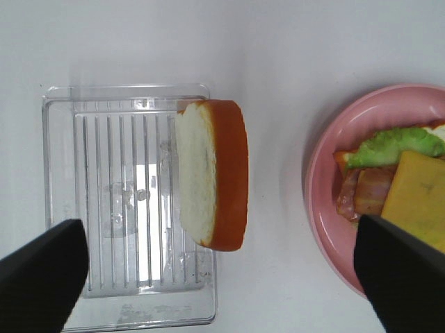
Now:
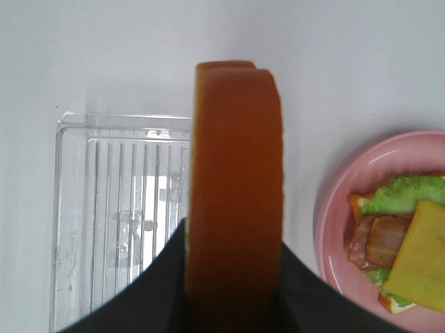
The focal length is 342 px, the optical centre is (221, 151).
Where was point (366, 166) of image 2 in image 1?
[349, 122]
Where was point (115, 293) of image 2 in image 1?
[112, 262]
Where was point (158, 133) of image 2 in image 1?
[143, 102]
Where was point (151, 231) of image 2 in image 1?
[144, 200]
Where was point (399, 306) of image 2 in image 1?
hidden
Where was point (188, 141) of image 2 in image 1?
[174, 111]
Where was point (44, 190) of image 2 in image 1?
[34, 167]
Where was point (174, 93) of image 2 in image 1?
[157, 63]
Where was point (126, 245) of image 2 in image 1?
[120, 215]
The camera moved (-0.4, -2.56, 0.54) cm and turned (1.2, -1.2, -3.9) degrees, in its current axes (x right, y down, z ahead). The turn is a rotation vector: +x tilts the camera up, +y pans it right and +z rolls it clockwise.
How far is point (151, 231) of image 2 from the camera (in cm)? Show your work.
In image 1: (144, 200)
Lens distortion: small
With the camera's turn undone = (144, 200) rotated by (-1.2, 1.2, 3.9) degrees = (148, 202)
Disparity in y = 202 − 231 = -29 px
Pixels from centre = 202 − 151 = 51 px
Depth = (focal length × move down − pixels from centre × move ahead) ÷ disparity = (342 × (-2.56) − 51 × 0.54) ÷ (-29) = (-875.52 − 27.54) ÷ (-29) = -903.06 ÷ (-29) = 31.1 cm
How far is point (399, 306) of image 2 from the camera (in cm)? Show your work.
In image 1: hidden, so can't triangulate
Depth by eye ≈ 30.4 cm
